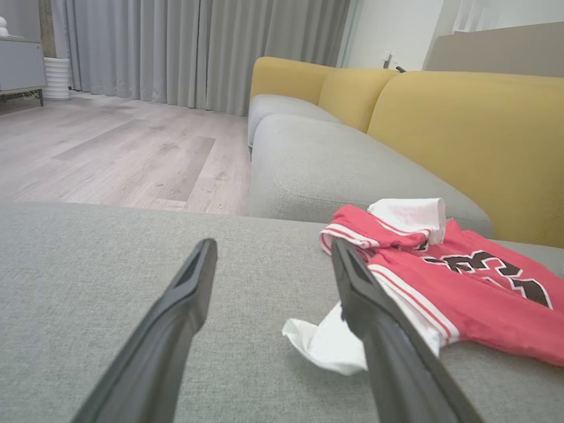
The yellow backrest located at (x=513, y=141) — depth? 737 mm.
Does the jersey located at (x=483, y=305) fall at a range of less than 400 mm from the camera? Yes.
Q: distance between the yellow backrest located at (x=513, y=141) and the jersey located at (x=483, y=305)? 702 mm.
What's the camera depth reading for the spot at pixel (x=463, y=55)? 1405 mm.
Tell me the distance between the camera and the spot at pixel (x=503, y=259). 332 mm.
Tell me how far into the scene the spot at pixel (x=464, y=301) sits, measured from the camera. 234 mm.
